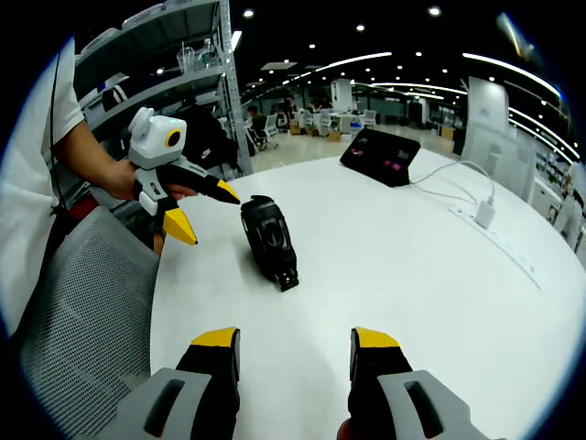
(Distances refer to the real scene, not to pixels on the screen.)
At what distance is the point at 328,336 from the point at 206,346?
0.12 metres

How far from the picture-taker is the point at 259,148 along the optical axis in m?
3.84

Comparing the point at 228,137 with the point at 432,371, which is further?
the point at 228,137

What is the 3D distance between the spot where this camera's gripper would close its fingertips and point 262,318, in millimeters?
80

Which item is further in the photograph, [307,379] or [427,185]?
[427,185]

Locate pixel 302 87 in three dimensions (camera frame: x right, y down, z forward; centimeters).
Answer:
(20.5, -433.6, 460.5)

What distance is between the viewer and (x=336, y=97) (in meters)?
4.49

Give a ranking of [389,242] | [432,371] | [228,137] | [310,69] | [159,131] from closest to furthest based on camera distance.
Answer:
[432,371] → [159,131] → [389,242] → [228,137] → [310,69]

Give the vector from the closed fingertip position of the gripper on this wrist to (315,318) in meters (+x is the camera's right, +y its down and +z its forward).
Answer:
(0.016, 0.026, 0.059)

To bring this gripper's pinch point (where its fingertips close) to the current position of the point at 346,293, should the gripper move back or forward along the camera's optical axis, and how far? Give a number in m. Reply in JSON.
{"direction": "forward", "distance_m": 0.079}

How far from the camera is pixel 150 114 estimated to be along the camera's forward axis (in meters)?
0.16

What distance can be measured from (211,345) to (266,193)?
15.68 inches

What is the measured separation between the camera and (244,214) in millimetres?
235

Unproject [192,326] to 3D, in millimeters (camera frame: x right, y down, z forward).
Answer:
(-118, 107, 181)

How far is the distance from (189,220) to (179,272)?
0.17 m

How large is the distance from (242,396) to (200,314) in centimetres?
10.8

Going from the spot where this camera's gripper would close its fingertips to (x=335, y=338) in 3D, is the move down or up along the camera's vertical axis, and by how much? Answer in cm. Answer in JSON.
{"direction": "down", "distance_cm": 3.9}

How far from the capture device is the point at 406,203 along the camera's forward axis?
1.099 ft

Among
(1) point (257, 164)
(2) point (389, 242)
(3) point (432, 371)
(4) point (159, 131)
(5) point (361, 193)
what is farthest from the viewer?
(1) point (257, 164)

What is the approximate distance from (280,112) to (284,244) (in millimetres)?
5798

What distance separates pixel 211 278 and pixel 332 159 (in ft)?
1.77

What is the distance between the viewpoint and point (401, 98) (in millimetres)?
4135

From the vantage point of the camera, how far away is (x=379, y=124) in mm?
4382

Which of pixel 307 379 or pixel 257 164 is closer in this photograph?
pixel 307 379

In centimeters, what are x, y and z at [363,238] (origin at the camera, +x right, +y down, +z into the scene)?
(9.9, 0.8, 27.0)

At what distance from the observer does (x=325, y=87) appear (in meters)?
4.58

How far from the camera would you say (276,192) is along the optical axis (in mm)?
444
